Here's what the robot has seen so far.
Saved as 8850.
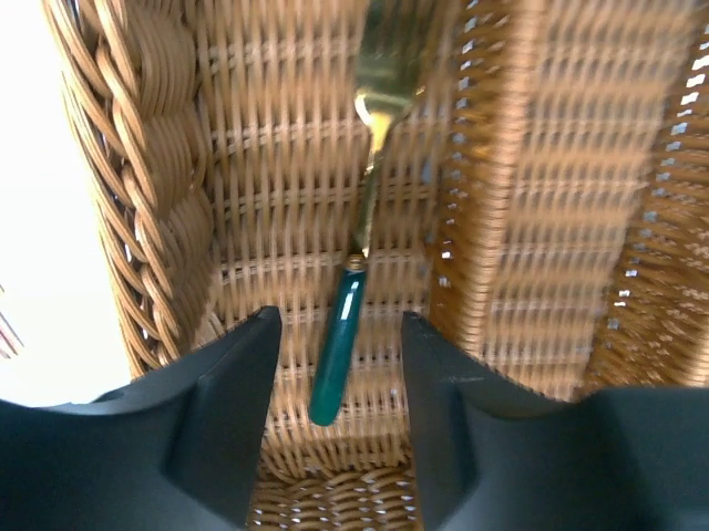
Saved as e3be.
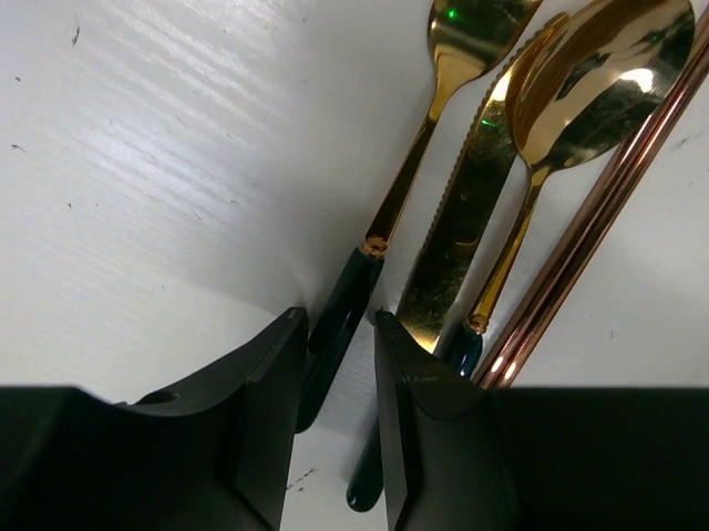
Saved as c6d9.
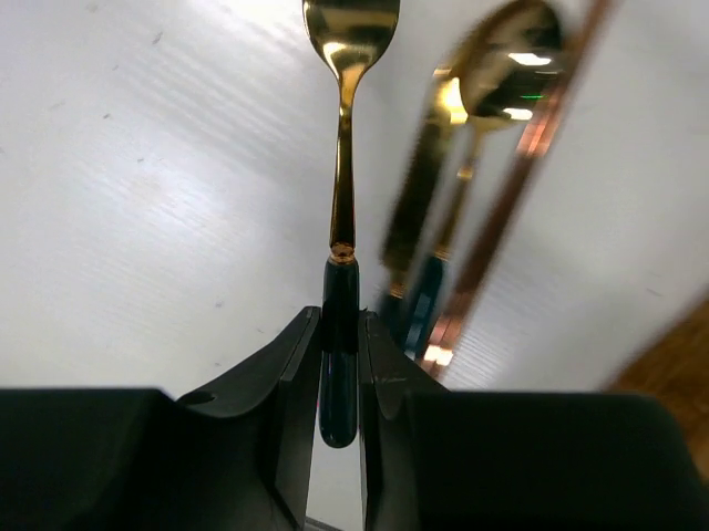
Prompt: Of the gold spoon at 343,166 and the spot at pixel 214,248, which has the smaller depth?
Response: the gold spoon at 343,166

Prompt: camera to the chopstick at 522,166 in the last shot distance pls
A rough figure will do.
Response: ~7 in

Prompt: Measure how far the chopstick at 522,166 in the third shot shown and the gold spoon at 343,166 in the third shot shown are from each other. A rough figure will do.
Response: ~3 in

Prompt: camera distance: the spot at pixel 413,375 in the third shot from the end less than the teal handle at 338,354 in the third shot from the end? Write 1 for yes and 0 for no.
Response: 1

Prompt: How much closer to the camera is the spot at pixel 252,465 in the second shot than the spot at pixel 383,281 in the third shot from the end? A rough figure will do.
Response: 4 in

